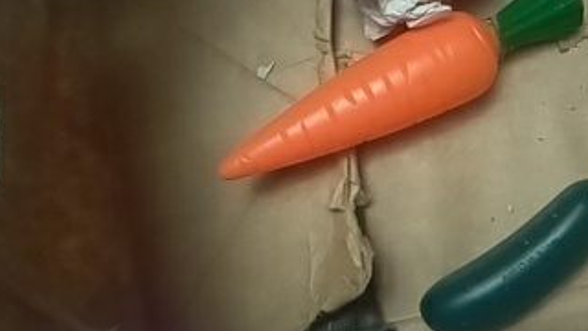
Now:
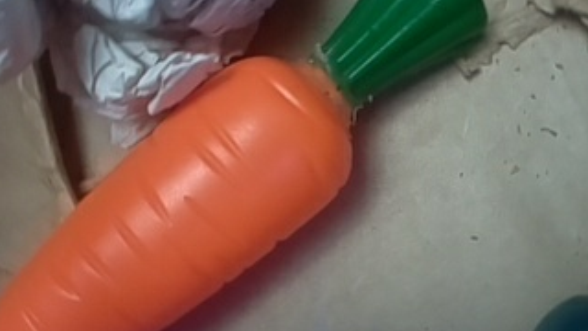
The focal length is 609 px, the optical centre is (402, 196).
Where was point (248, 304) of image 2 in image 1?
[411, 142]
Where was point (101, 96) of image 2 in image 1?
[387, 12]
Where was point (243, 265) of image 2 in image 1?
[428, 116]
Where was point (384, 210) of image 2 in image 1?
[497, 111]
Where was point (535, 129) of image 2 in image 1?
out of view
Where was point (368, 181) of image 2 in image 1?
[492, 93]
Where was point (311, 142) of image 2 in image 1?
[482, 62]
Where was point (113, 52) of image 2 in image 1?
out of view
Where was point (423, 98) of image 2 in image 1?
[534, 56]
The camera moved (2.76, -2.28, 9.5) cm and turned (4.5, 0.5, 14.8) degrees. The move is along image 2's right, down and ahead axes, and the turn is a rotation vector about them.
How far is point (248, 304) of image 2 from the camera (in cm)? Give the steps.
In image 1: (411, 142)
Lens distortion: small
Corrected for the turn = (411, 142) rotated by (-4.5, -0.5, -14.8) degrees = (398, 190)
Shift in x = 398 - 248 = 150 px
Pixels from centre = 398 - 402 = -4 px
Depth = (focal length × move right - pixels from centre × move ahead) / shift = (609 × 2.76 - (-4) × 9.5) / 150 = (1680.84 - (-38)) / 150 = 1718.84 / 150 = 11.5 cm
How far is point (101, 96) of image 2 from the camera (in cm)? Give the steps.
In image 1: (387, 12)
Lens distortion: small
Corrected for the turn = (387, 12) rotated by (-4.5, -0.5, -14.8) degrees = (343, 73)
Shift in x = 343 - 101 = 242 px
Pixels from centre = 343 - 402 = -59 px
Depth = (focal length × move right - pixels from centre × move ahead) / shift = (609 × 2.76 - (-59) × 9.5) / 242 = (1680.84 - (-560.5)) / 242 = 2241.34 / 242 = 9.3 cm
